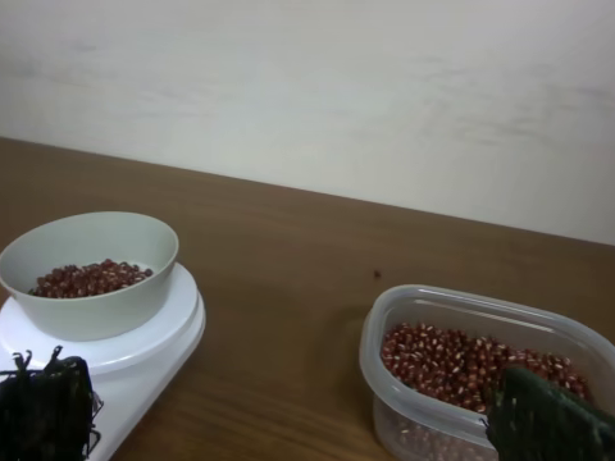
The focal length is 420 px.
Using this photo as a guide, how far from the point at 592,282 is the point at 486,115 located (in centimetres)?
23.9

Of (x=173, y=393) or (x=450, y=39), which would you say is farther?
(x=450, y=39)

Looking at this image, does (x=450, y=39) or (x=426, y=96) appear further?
(x=426, y=96)

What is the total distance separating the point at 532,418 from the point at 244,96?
1.957 feet

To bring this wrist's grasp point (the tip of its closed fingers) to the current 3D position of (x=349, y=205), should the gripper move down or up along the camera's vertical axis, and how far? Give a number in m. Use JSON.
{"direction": "up", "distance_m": 0.072}

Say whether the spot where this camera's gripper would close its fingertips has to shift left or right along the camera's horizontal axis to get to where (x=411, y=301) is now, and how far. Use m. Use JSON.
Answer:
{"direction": "right", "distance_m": 0.079}

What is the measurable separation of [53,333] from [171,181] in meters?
0.393

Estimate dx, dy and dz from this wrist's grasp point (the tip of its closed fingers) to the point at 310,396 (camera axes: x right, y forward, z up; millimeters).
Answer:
(5, 213, -88)

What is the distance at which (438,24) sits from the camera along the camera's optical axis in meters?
0.516

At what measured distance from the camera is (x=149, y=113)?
0.660 metres

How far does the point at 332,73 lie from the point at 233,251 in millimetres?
283

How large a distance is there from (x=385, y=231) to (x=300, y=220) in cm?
11.3

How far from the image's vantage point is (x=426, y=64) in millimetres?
538

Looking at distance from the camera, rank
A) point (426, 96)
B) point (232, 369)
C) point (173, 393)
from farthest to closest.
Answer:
point (426, 96) → point (232, 369) → point (173, 393)

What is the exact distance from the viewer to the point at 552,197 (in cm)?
57.1

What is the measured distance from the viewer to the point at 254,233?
1.698ft

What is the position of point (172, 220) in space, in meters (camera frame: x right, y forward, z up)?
(-0.174, 0.529, 0.012)

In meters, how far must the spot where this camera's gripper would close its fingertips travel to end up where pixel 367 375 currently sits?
0.161

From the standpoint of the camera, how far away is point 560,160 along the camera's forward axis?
1.801 ft

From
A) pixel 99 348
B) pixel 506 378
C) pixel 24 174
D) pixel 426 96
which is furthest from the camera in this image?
pixel 24 174

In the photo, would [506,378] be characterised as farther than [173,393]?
No

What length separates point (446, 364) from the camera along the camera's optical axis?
0.921 ft

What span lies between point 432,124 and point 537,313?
1.101ft

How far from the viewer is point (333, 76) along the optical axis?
0.571 m

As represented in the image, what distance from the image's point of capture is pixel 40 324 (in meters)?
0.270

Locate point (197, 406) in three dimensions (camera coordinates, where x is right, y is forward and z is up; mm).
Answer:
(-78, 291, -124)

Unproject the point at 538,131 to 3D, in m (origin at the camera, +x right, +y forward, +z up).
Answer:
(0.298, 0.540, 0.128)
